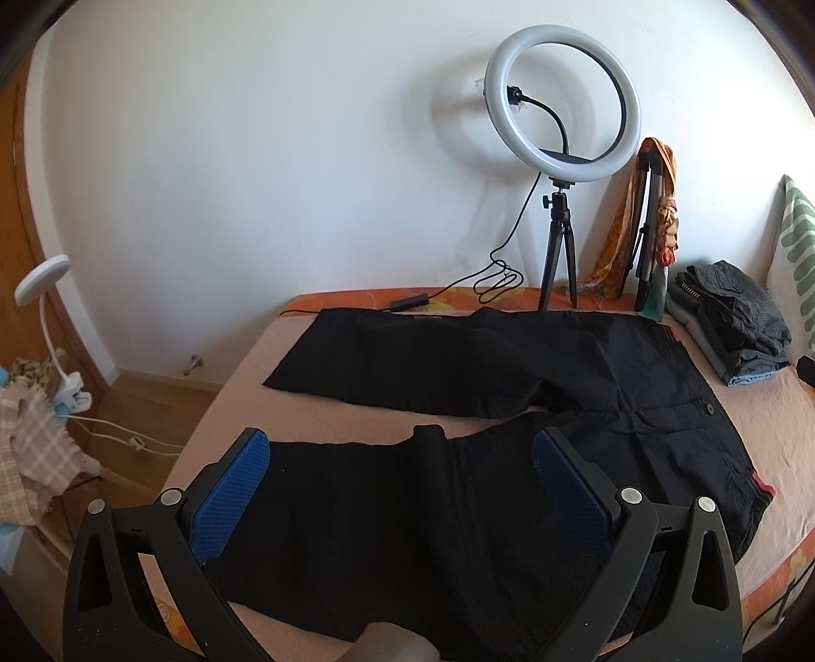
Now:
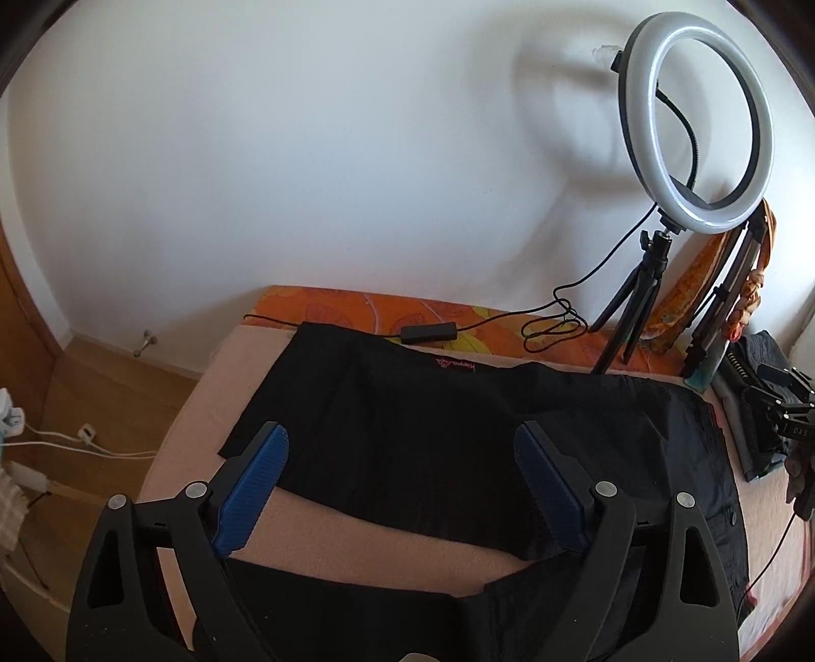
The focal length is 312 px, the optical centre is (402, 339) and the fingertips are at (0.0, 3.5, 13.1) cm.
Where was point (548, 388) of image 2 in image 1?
[494, 320]
